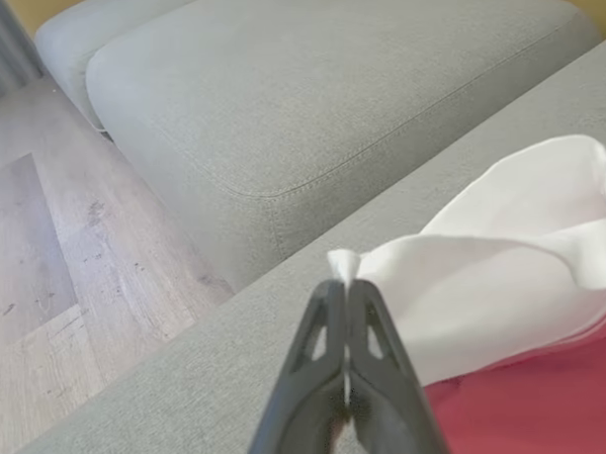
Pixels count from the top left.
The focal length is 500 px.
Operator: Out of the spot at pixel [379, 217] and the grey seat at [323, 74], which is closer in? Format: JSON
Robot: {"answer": "spot at pixel [379, 217]"}
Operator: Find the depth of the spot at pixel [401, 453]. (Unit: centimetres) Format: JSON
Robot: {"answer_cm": 6.3}
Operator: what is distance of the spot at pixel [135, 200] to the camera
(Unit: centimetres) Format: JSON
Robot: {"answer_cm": 138.4}
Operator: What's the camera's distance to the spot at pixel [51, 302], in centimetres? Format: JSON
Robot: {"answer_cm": 111.8}
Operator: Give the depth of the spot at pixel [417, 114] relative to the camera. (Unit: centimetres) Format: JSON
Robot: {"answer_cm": 53.3}
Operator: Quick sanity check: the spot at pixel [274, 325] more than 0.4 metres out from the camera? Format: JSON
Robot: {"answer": false}
